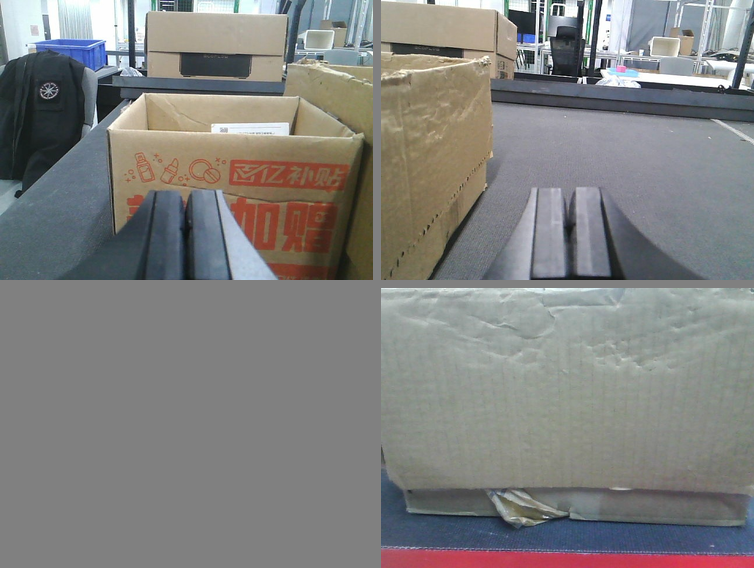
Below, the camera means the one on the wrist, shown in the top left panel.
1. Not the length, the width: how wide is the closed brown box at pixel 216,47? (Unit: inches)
7.6in
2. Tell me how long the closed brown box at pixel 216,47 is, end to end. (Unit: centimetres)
44.2cm
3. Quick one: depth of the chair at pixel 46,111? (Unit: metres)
1.194m
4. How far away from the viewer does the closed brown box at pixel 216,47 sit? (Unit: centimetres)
89.8cm
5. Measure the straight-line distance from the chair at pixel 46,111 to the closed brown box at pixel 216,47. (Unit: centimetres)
74.8cm
